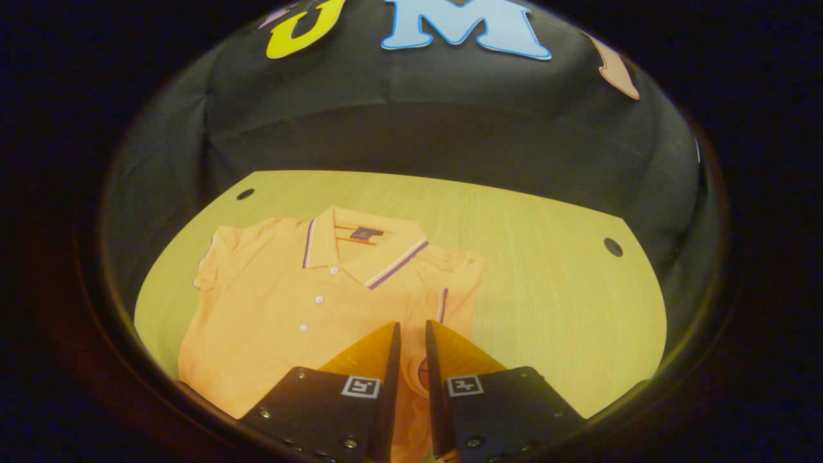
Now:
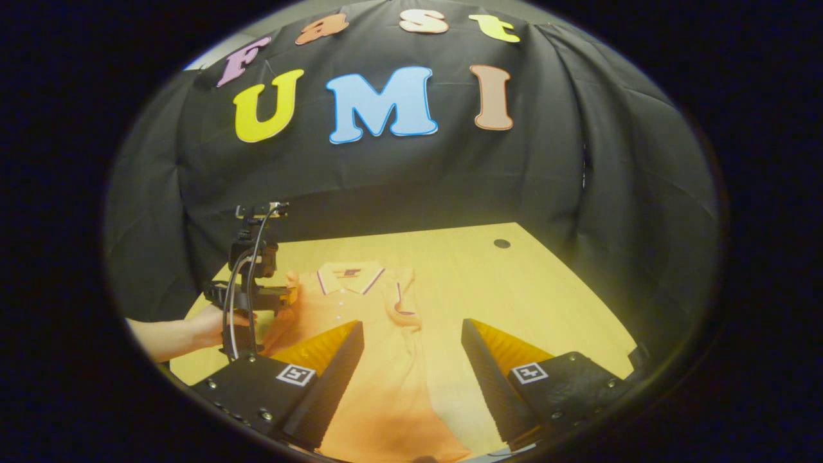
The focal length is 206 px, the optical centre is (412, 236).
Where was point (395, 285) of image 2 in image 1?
[440, 289]
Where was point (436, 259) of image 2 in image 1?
[523, 247]
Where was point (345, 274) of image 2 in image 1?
[353, 236]
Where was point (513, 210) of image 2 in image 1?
[627, 202]
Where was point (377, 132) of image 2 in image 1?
[455, 40]
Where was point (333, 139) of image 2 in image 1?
[386, 44]
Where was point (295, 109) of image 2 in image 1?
[338, 19]
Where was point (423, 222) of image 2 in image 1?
[508, 178]
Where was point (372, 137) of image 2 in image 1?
[447, 45]
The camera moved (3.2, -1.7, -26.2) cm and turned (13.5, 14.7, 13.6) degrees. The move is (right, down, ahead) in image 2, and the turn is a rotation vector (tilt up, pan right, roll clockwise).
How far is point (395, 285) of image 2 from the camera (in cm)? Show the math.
In image 1: (440, 289)
Lens distortion: too large to triangulate
Depth by eye ≈ 46.5 cm
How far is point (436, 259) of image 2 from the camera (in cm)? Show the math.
In image 1: (523, 247)
Lens distortion: too large to triangulate
Depth by eye ≈ 56.2 cm
